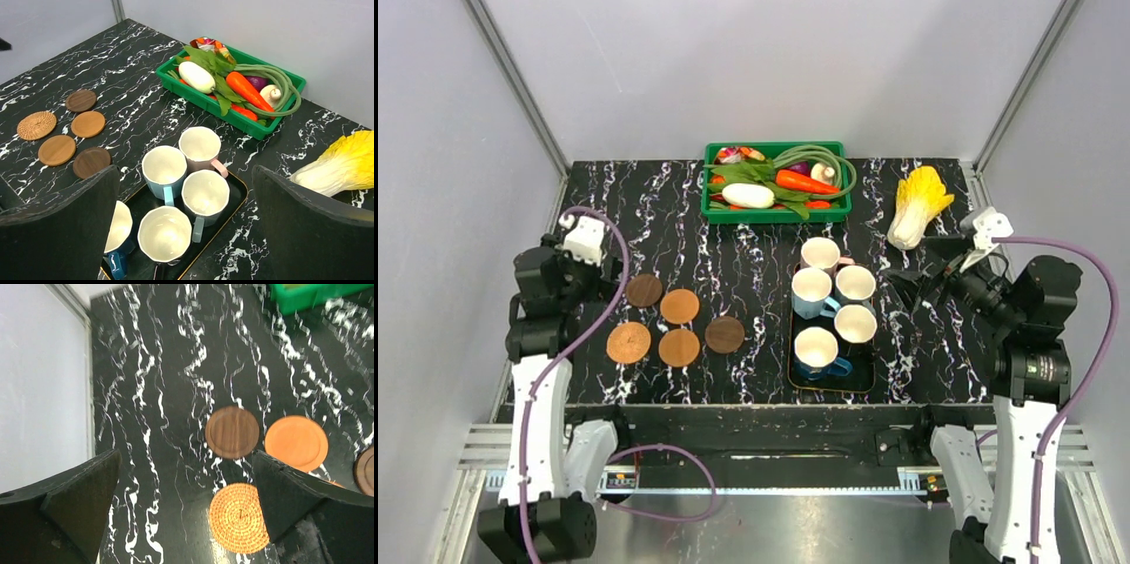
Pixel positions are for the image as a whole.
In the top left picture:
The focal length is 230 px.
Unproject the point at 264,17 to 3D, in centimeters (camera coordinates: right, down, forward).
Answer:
(20.3, -33.8, 61.4)

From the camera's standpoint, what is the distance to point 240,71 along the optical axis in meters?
0.662

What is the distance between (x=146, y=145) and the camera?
0.588 m

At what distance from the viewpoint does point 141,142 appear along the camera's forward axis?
59.3cm

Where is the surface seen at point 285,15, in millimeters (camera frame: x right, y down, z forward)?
(246, -324, 576)

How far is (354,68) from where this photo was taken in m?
0.557

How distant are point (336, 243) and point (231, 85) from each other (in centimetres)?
58.9

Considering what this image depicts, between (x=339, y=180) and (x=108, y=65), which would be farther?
(x=108, y=65)

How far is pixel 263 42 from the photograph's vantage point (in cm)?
66.4

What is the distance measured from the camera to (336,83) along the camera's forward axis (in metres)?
0.607

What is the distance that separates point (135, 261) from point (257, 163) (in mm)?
345

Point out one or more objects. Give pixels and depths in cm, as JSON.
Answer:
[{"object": "yellow cabbage", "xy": [338, 163], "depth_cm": 46.8}]

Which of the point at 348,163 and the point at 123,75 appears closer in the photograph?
the point at 348,163

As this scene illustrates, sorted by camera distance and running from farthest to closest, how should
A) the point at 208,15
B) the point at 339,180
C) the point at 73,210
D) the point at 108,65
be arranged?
1. the point at 108,65
2. the point at 208,15
3. the point at 339,180
4. the point at 73,210

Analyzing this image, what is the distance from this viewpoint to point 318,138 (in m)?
0.607

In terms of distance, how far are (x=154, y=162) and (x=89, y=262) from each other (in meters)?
0.340

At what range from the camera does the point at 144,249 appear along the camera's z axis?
338 millimetres

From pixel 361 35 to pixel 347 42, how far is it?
2.9 cm
